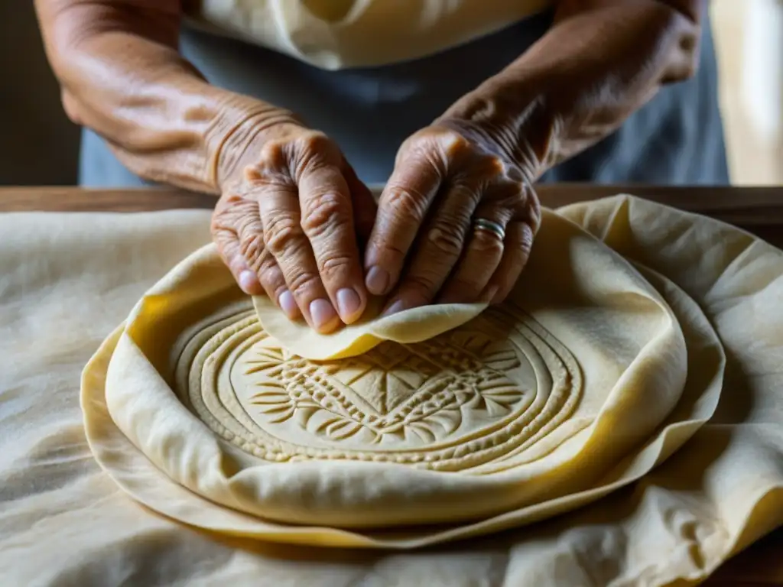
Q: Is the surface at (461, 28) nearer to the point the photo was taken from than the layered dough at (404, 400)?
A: no
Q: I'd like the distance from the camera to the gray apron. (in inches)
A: 35.2
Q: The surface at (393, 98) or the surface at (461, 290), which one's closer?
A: surface at (461, 290)
